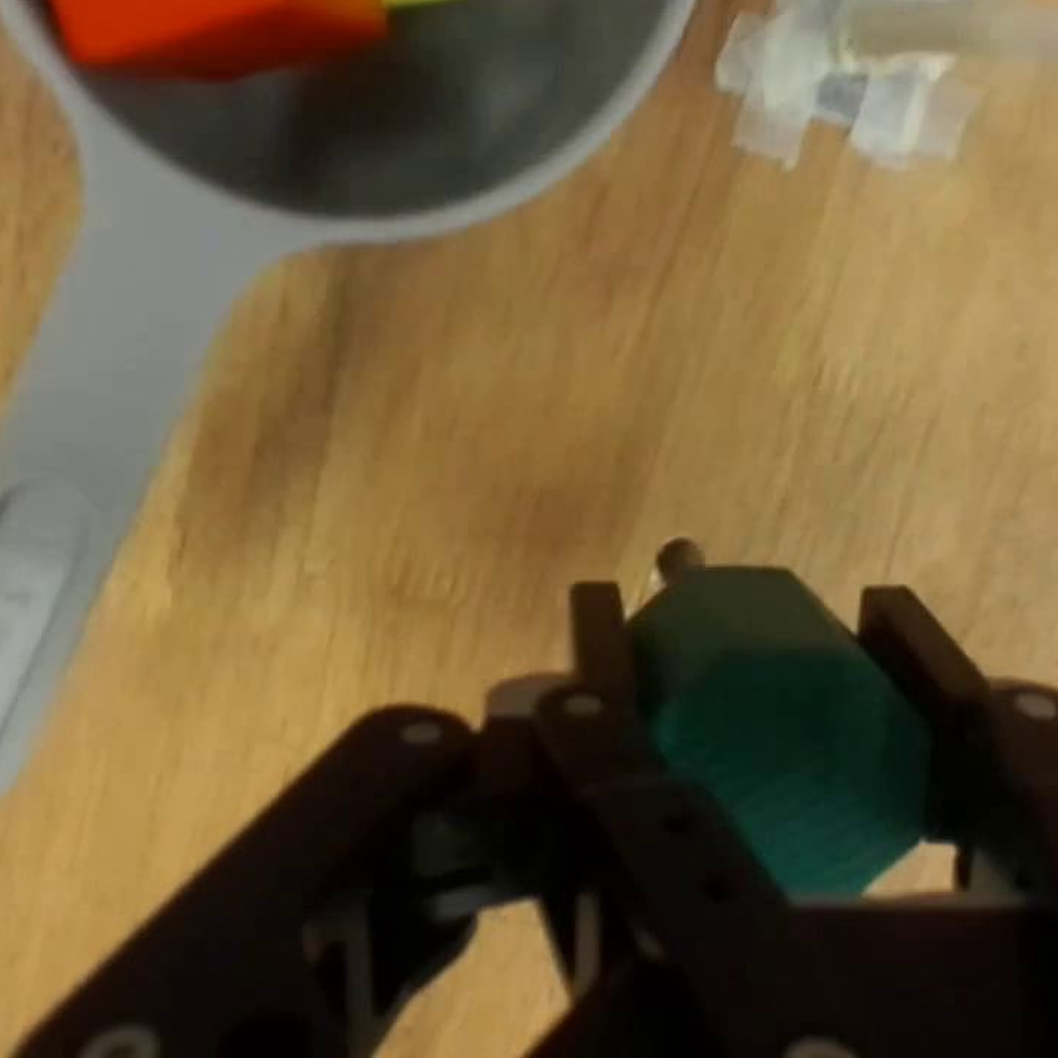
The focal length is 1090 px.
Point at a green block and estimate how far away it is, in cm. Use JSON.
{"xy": [784, 732], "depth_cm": 13.3}
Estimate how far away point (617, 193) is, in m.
0.192
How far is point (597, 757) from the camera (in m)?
0.115
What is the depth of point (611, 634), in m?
0.147
